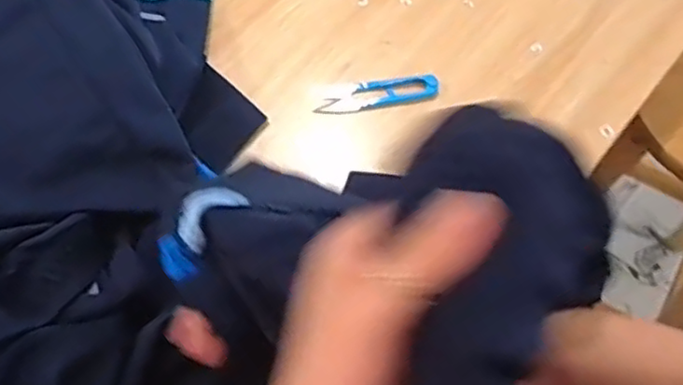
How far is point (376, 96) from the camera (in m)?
0.645
